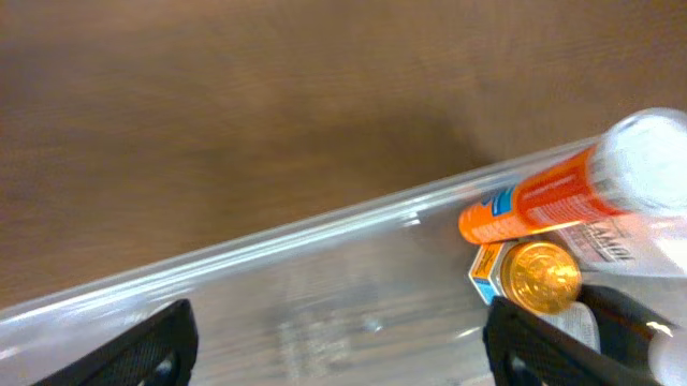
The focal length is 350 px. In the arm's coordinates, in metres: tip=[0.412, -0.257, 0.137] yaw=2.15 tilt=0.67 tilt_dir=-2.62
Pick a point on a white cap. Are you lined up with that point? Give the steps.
White cap: pixel (640, 156)
Spot straight below the gripper: (333, 289)
Offset right in the picture ≈ 0.104 m
Offset up in the picture ≈ 0.053 m
Picture right, in the arm's axes = (cos(yaw), sin(yaw)) = (cos(2.15), sin(2.15)) = (-0.547, 0.837)
Picture up, in the arm's axes = (-sin(yaw), cos(yaw)) = (-0.837, -0.547)
Move = offset right · picture right + offset up · picture up = 0.104 · (-0.547, 0.837) + 0.053 · (-0.837, -0.547) = (-0.101, 0.058) m
Target = tip + move = (0.412, -0.257) + (-0.101, 0.058) = (0.311, -0.199) m
Length of the move = √((-0.101)² + 0.058²) = 0.116 m
Lined up (within 0.02 m)? 0.116 ≥ 0.02, so no
